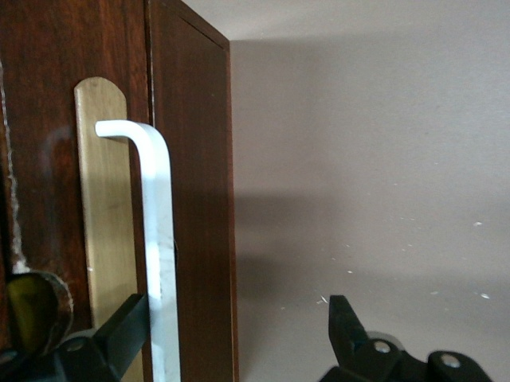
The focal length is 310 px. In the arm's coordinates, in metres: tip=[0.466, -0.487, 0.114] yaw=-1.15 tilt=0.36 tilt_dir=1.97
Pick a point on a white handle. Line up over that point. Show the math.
White handle: at (149, 142)
Going straight down, the gripper lands at: (293, 253)
Gap right in the image ~ -0.023 m
Gap up in the image ~ 0.087 m
Image right, in the arm's axes = (cos(yaw), sin(yaw)) = (cos(-1.15), sin(-1.15)) = (0.408, -0.913)
Image up, in the arm's axes = (-sin(yaw), cos(yaw)) = (0.913, 0.408)
Move = gap right * image right + gap up * image up = -0.023 * (0.408, -0.913) + 0.087 * (0.913, 0.408) = (0.070, 0.056) m
Target = tip + move = (0.466, -0.487) + (0.070, 0.056) = (0.536, -0.431) m
Distance to move = sqrt(0.070**2 + 0.056**2) = 0.090 m
Lined up already (within 0.02 m)? 0.090 >= 0.02, so no
